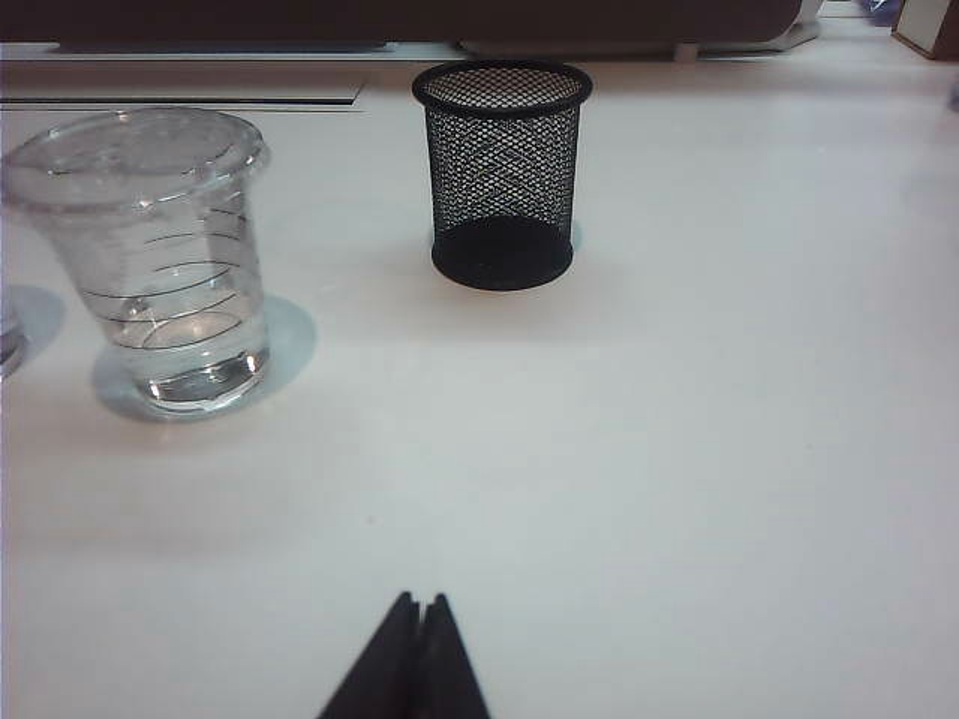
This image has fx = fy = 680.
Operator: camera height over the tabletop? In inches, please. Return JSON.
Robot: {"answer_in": 8.1}
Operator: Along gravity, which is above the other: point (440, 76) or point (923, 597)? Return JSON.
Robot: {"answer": "point (440, 76)"}
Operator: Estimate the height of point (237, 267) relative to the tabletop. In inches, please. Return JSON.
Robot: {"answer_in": 2.5}
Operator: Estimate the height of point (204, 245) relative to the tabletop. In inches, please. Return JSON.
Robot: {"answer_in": 3.1}
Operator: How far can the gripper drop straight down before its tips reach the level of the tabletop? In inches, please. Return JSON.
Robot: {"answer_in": 4.6}
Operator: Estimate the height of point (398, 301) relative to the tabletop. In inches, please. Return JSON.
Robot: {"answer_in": 0.0}
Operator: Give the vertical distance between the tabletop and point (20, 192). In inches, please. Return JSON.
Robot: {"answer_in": 4.2}
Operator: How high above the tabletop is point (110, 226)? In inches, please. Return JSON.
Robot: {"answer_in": 3.8}
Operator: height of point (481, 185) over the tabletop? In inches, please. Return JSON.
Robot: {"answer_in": 2.3}
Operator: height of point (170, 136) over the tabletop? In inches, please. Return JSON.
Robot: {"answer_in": 4.3}
